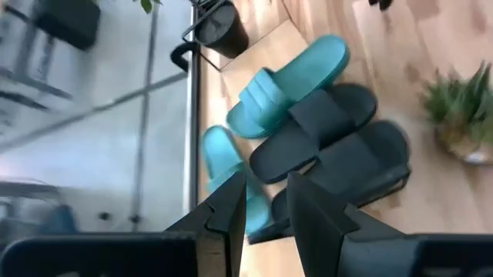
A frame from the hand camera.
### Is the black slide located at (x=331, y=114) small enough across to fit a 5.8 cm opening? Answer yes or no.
no

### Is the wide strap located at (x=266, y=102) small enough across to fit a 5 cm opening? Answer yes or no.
no

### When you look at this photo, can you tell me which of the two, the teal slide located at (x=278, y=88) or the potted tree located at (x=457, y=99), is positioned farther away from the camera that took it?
the teal slide

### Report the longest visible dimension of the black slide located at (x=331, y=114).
23.3 cm

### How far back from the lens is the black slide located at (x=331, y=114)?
38.4 cm

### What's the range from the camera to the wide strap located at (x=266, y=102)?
45.2 cm

